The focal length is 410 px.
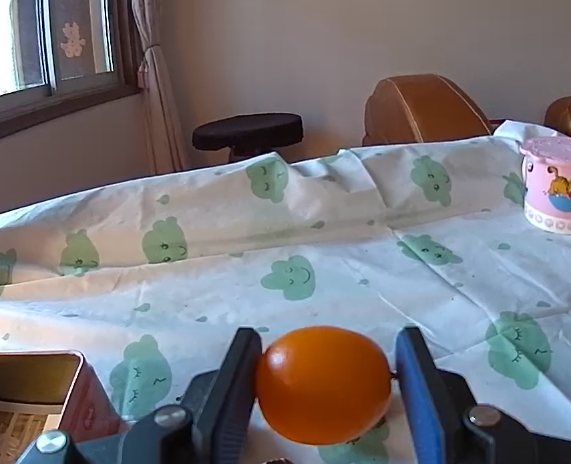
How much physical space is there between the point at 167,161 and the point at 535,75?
92.63 inches

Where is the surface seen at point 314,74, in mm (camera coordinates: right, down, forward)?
(164, -955, 2345)

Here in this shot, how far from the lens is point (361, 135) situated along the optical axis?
2.459m

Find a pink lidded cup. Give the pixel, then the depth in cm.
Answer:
[563,189], 33.0 cm

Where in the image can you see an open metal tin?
(73, 366)

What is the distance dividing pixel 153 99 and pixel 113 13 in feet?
1.883

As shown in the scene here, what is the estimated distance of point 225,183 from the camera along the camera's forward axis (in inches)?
16.25

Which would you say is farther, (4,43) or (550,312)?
(4,43)

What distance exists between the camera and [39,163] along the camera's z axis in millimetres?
1405

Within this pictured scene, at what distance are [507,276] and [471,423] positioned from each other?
26.5 centimetres

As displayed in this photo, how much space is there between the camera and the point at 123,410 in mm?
212

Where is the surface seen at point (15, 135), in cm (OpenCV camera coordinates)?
(-102.2, -35.8, 126.0)

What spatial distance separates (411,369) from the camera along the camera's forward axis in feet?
0.314

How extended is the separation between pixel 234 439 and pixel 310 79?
2479 mm

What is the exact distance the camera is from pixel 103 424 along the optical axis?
183 millimetres

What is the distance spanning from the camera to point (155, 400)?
0.715 feet

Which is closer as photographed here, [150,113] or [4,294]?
[4,294]

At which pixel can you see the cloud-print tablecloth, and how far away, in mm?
(353,246), 370 mm

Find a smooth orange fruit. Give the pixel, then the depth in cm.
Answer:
(323, 384), 9.8 cm

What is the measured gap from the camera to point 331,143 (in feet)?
8.206

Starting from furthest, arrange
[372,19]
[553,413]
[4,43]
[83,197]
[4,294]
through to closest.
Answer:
[372,19] > [4,43] > [83,197] > [4,294] > [553,413]
